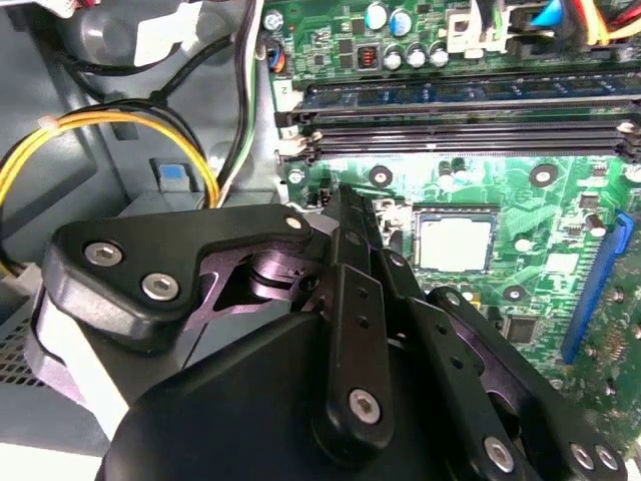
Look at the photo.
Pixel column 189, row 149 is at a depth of 0.166 m.
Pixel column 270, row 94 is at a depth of 0.191 m.
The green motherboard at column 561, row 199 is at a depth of 0.189 m.
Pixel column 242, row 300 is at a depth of 0.109 m.
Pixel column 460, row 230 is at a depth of 0.203 m.
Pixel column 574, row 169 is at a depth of 0.180 m.
